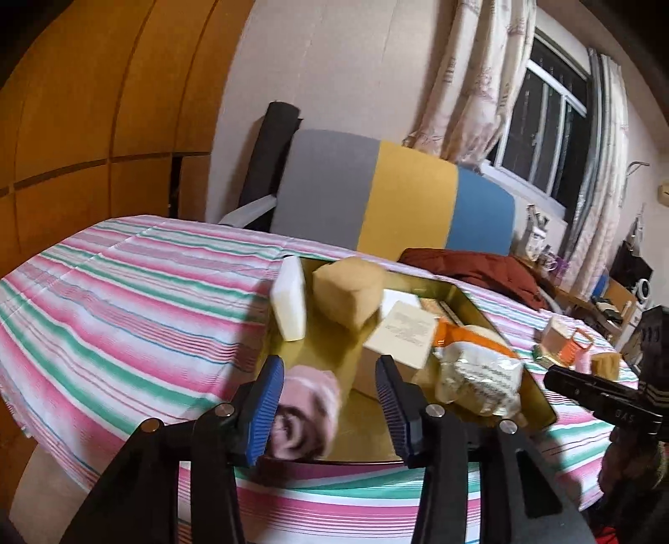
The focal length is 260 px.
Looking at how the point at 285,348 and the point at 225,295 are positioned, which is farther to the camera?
the point at 225,295

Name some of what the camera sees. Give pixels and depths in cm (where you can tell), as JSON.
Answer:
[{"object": "tan sponge", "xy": [350, 289], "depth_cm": 26.9}, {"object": "rolled pink sock", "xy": [307, 414]}, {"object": "gold tray", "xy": [330, 360], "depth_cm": 25.2}, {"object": "white box", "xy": [401, 338], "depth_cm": 20.9}]

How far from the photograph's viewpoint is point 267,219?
1.079 meters

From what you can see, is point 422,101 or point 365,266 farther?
point 422,101

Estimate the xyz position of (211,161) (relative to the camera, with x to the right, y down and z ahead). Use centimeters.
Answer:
(-67.4, -74.4, 122.2)

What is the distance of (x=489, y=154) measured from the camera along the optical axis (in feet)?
3.899

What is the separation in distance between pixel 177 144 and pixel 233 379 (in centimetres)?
112.6

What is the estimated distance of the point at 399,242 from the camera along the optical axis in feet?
3.424

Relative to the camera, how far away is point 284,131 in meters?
1.014

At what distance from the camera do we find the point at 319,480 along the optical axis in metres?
0.125

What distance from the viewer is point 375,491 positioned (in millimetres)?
139

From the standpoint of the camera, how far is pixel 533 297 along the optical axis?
553 millimetres

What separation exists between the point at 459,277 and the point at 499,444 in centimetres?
62.1

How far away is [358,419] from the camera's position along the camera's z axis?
0.630 ft

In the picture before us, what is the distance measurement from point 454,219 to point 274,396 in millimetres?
1136

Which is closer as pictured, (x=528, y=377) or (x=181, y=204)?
(x=528, y=377)

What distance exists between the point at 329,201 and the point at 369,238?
0.744 feet

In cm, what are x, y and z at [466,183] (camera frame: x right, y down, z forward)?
(63.0, -49.8, 98.4)
